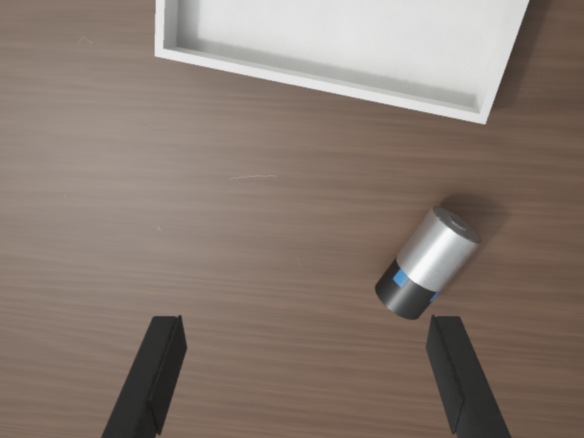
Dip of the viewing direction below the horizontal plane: 65°
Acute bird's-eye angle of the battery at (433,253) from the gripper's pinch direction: 62°
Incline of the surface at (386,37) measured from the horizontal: 0°
